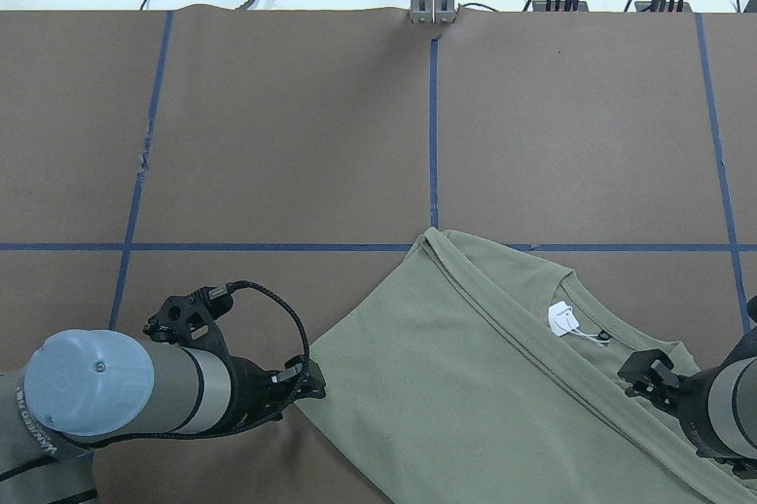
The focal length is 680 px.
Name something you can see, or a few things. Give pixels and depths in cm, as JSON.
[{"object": "aluminium frame post", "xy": [432, 1], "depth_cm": 99.1}]
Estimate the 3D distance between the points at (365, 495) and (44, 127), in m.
0.693
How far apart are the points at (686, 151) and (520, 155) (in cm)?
23.6
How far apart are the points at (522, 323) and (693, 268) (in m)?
0.243
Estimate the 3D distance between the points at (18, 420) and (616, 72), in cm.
87.8
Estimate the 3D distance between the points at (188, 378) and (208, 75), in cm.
61.0
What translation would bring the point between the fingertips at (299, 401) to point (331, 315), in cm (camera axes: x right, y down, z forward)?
2.5, -10.1, 7.1
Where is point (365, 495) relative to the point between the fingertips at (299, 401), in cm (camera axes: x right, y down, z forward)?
7.8, 10.8, -0.6
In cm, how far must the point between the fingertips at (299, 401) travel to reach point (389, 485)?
14.3
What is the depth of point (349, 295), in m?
0.875
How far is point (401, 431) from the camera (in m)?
0.796
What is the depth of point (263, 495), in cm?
78.8
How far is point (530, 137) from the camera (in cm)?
96.6
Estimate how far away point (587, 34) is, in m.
1.030
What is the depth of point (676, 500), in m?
0.782
